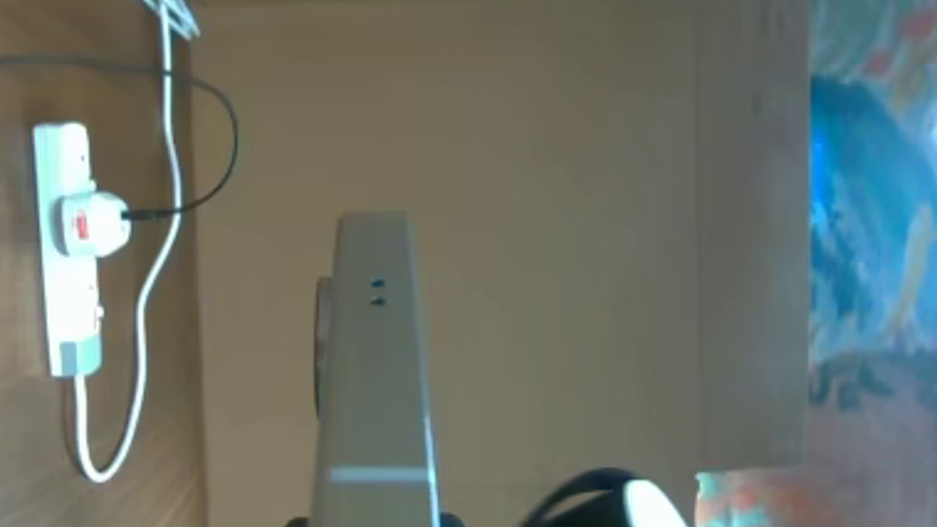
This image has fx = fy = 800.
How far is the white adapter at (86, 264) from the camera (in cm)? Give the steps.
Physical size ≈ 20.3 cm
Edges: (77, 124), (93, 371)
Size in the image = sqrt((93 - 77)^2 + (371 - 124)^2) = 248 px
Distance = focal length * physical size / size in the image = 800 * 20.3 / 248 = 65.5 cm
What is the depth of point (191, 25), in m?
0.965
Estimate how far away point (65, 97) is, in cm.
67.8
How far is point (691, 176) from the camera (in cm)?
98.7
